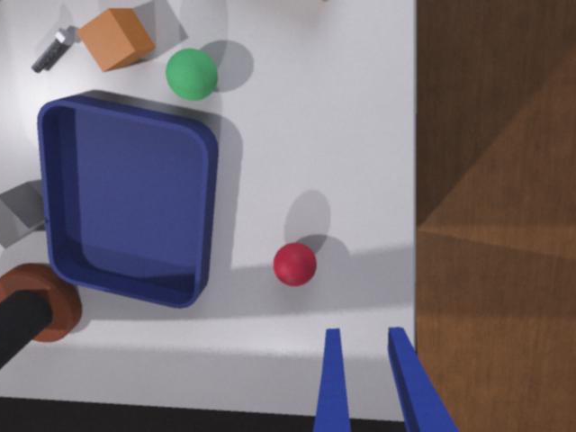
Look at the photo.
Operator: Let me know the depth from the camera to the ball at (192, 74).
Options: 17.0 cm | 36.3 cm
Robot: 36.3 cm
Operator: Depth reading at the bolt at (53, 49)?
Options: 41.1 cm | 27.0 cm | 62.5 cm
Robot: 41.1 cm
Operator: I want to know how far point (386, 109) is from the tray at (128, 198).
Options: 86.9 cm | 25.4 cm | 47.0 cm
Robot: 25.4 cm
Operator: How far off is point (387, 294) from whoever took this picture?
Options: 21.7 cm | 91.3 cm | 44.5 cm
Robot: 44.5 cm
